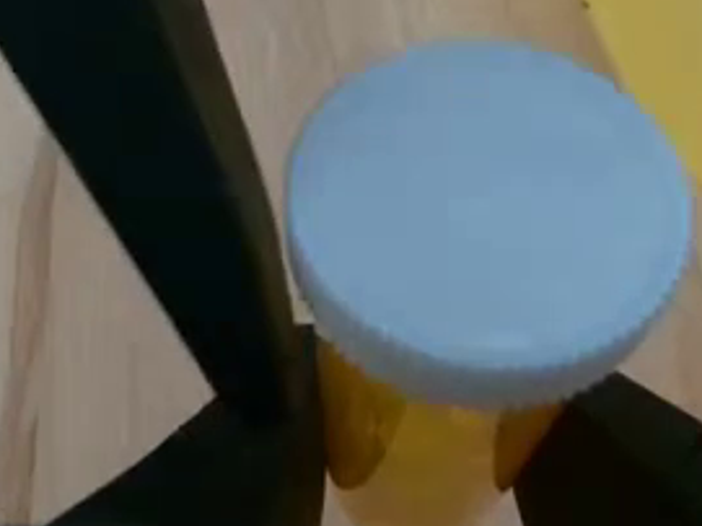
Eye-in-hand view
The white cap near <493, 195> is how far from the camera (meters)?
0.056 meters
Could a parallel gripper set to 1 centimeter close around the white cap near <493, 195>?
No
